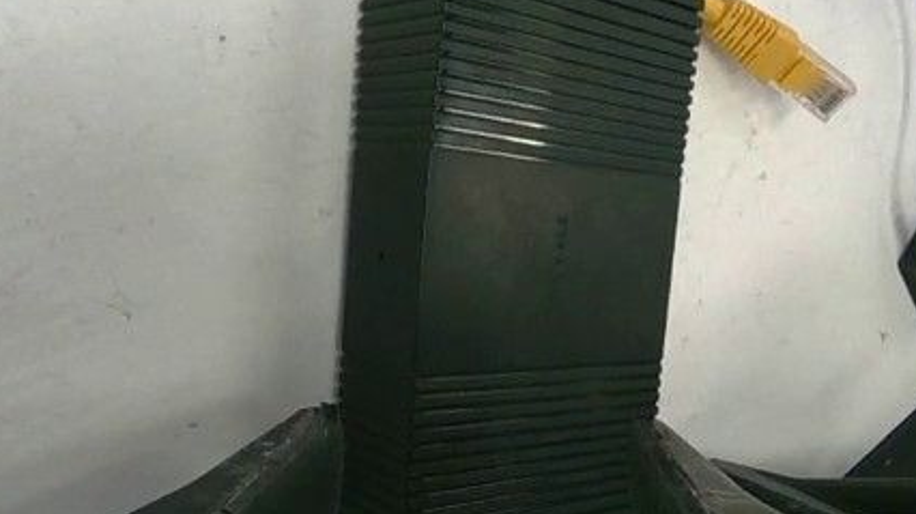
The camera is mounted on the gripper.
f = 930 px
**depth of the yellow plug at (x=749, y=35)
(in inches) Number only.**
8.9

**Need to know: does aligning with the yellow plug at (x=749, y=35) require a leftward move of the jaws? (Y/N)**
N.

